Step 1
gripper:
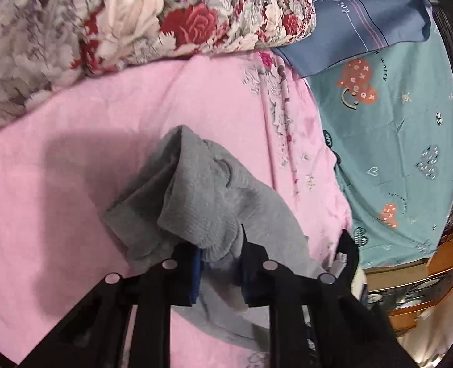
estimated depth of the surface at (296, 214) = 0.377 m
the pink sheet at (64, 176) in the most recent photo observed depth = 0.098 m
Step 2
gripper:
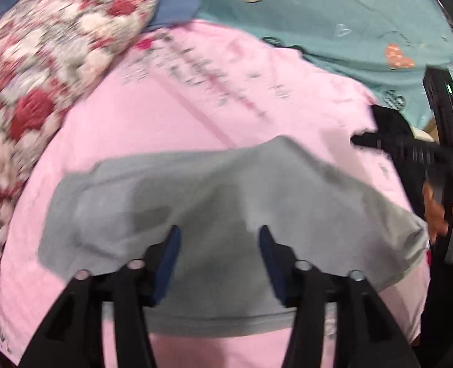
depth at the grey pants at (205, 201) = 0.202 m
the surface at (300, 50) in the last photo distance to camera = 0.424 m
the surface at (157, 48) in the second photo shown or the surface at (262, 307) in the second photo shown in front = the surface at (262, 307) in the second photo shown
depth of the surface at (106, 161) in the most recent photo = 0.178 m
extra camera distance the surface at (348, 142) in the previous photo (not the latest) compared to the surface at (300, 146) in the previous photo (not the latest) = 0.138 m
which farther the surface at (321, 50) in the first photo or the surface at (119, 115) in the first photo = the surface at (321, 50) in the first photo
